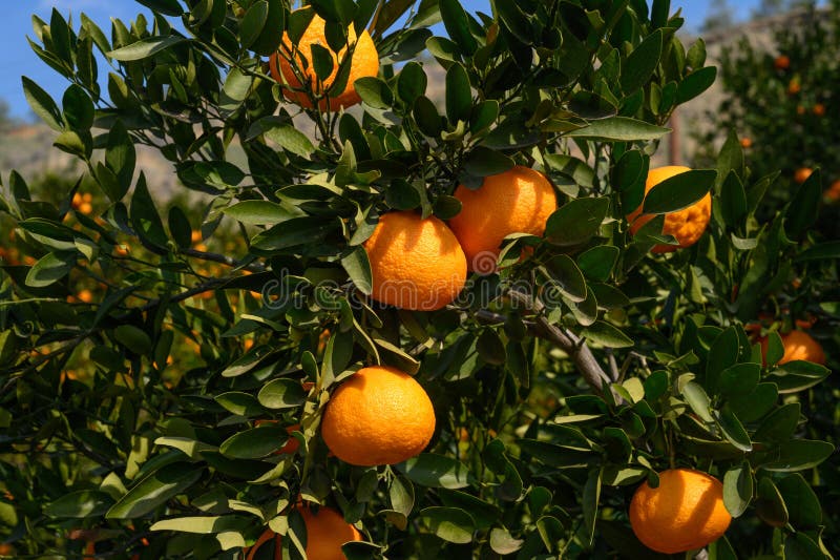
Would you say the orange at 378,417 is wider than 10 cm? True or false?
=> False
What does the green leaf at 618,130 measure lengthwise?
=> Approximately 6.6 cm
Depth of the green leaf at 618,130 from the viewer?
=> Approximately 74.6 cm
